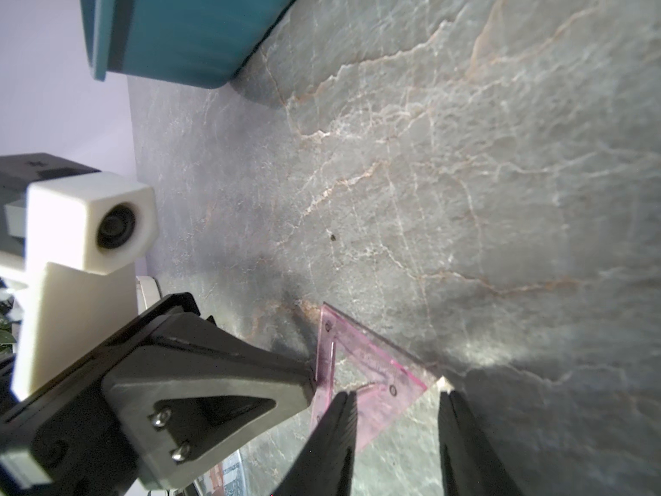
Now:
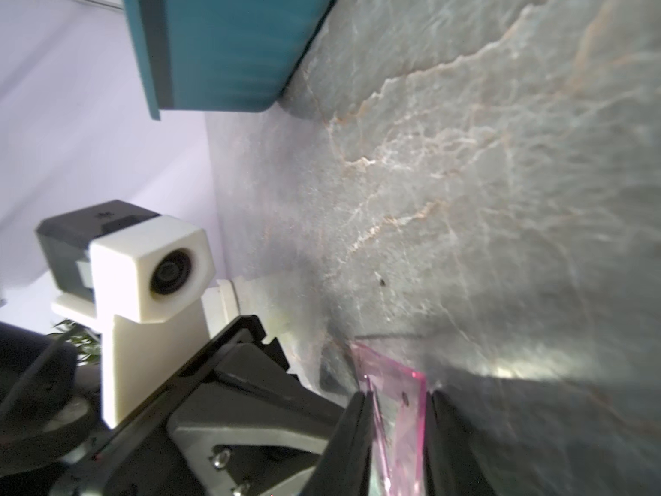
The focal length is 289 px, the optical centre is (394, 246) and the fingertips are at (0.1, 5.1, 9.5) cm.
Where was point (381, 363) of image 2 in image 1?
[329, 310]
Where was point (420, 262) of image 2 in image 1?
[366, 213]
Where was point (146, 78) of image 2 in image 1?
[102, 33]
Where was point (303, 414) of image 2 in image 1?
[255, 365]
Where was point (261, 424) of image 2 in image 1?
[210, 375]
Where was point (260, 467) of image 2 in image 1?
[199, 431]
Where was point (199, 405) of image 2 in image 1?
[139, 363]
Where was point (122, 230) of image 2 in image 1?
[63, 178]
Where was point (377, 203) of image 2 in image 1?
[330, 169]
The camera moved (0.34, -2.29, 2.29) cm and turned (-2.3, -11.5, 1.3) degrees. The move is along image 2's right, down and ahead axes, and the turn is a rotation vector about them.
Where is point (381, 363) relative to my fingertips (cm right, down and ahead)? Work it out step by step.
Same point in image 1: (329, 310)
Lens distortion: small
Without the rotation = (329, 310) rotated by (2.3, 11.5, -1.3) degrees = (390, 297)
Parallax in y = 297 - 363 = -66 px
Pixels from centre = 297 - 246 = 51 px
Depth = (focal length * move down - pixels from centre * move ahead) / parallax = (289 * (-2.29) - 51 * 2.29) / (-66) = (-661.81 - 116.79) / (-66) = -778.6 / (-66) = 11.8 cm
Right of the camera ≈ -0.5 cm
Down from the camera ≈ 4.5 cm
Offset = (right, down, depth) - fingertips = (-0.5, 4.5, 11.8) - (0.1, 5.1, 9.5) = (-0.6, -0.6, 2.3) cm
Between the fingers? no
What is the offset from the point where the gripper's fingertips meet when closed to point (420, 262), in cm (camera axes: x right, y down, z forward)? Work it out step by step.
Same point in image 1: (366, 213)
Lens distortion: small
Without the rotation = (366, 213) rotated by (2.3, 11.5, -1.3) degrees = (423, 201)
Parallax in y = 201 - 262 = -61 px
Pixels from centre = 201 - 246 = -45 px
Depth = (focal length * move down - pixels from centre * move ahead) / parallax = (289 * (-2.29) - (-45) * 2.29) / (-61) = (-661.81 - (-103.05)) / (-61) = -558.76 / (-61) = 9.2 cm
Right of the camera = (x - centre x) * depth / focal length = (420 - 394) * 9.2 / 289 = 0.8 cm
Down from the camera = (y - centre y) * depth / focal length = (262 - 246) * 9.2 / 289 = 0.5 cm
Offset = (right, down, depth) - fingertips = (0.8, 0.5, 9.2) - (0.1, 5.1, 9.5) = (0.7, -4.6, -0.3) cm
Between the fingers? no
